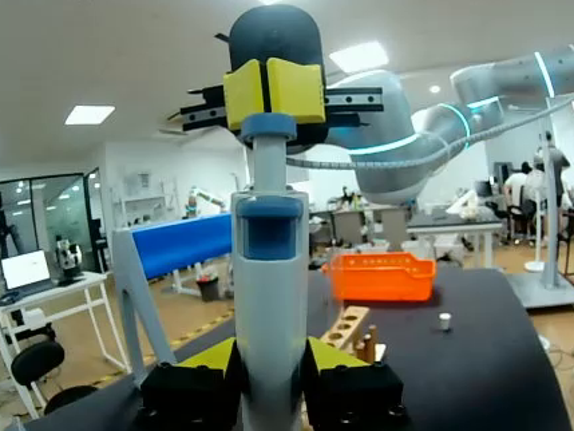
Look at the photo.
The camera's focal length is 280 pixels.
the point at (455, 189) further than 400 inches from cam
No.

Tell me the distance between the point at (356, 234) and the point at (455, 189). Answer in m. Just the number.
2.313

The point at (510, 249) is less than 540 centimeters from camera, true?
Yes.

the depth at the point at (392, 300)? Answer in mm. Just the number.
652

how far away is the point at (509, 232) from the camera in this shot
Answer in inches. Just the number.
145.7

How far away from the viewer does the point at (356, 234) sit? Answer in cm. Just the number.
419.1

